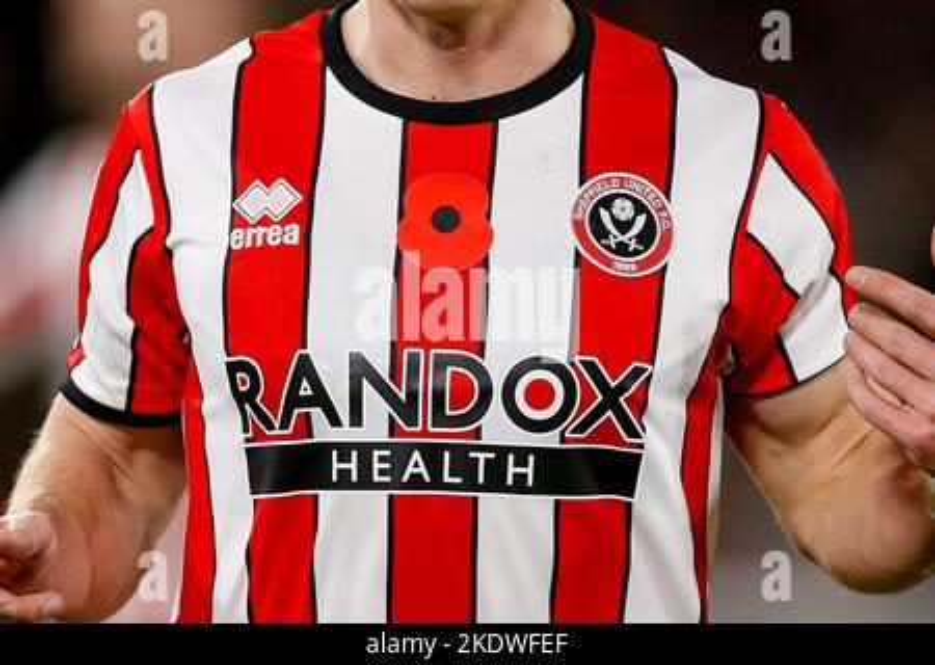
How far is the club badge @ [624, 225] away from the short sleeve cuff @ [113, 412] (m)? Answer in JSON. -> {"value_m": 0.415}
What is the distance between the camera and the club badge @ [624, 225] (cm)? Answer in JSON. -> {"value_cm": 178.6}
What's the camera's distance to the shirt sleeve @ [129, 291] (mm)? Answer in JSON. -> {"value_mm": 1815}
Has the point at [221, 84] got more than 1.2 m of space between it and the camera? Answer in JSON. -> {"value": true}
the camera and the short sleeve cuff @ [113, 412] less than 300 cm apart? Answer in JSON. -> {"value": true}
